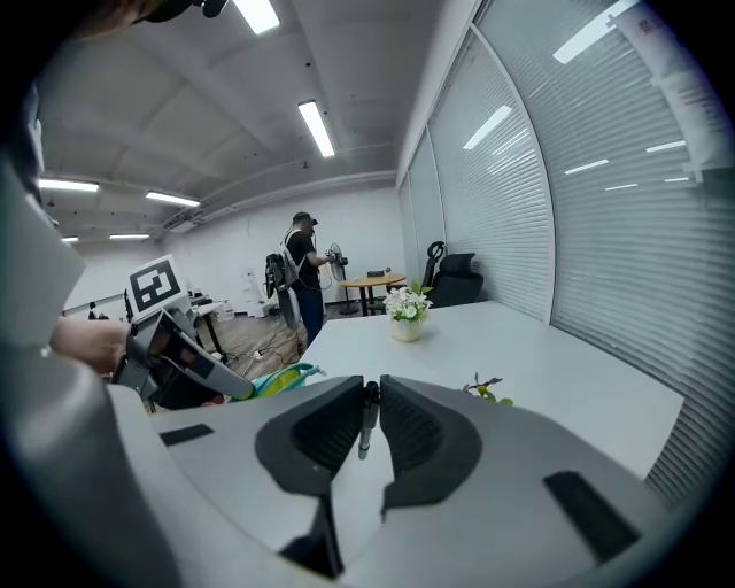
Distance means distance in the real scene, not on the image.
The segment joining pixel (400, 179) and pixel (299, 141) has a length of 2.01 m.
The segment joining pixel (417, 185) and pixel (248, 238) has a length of 4.01 m.
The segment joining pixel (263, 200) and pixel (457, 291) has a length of 4.35 m.
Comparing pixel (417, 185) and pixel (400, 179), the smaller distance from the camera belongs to pixel (417, 185).
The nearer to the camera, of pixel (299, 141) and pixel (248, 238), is pixel (299, 141).
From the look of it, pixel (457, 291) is 1.13 m from the camera.
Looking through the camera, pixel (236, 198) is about 3.21 m away.
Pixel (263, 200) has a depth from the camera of 3.36 m.
